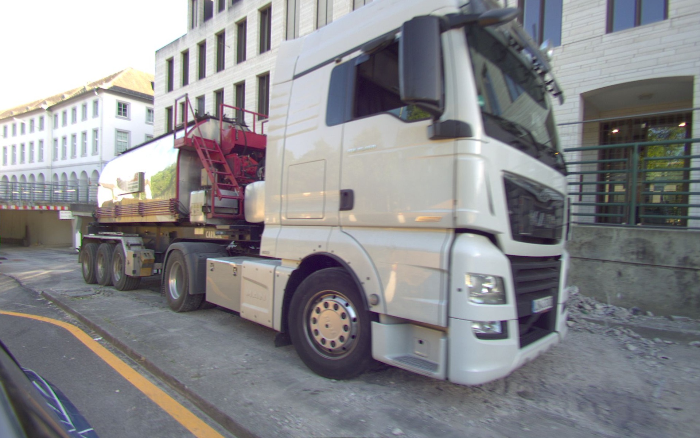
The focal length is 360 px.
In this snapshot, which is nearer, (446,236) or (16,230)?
(446,236)

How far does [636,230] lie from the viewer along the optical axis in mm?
5129

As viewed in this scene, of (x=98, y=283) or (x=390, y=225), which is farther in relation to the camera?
(x=98, y=283)

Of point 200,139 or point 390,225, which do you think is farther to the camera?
point 200,139

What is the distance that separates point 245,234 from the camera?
5516 mm

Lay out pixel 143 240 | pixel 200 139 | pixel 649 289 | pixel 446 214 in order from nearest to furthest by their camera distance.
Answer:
pixel 446 214, pixel 649 289, pixel 200 139, pixel 143 240

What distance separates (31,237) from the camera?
105ft

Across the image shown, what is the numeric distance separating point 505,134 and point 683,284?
13.9 ft

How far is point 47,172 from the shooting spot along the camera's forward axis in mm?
45651

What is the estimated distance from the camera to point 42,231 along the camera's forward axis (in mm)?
29972

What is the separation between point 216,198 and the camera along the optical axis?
5737 mm

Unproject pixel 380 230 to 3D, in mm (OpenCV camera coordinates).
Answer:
(296, 102, 2959)

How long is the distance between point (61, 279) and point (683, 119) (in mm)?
19225

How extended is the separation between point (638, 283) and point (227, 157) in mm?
6515

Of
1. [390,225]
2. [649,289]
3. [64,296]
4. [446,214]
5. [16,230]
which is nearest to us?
[446,214]

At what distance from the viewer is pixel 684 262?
15.9 feet

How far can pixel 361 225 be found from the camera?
3102 millimetres

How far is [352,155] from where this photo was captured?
124 inches

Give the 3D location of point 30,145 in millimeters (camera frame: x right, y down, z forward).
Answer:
(-41920, -9344, 48469)

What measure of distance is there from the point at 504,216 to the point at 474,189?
10.7 inches

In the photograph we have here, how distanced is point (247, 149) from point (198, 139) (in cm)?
95

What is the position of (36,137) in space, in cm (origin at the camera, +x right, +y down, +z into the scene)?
(-4001, -1020, 4728)

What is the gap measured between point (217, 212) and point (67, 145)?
48.7 metres
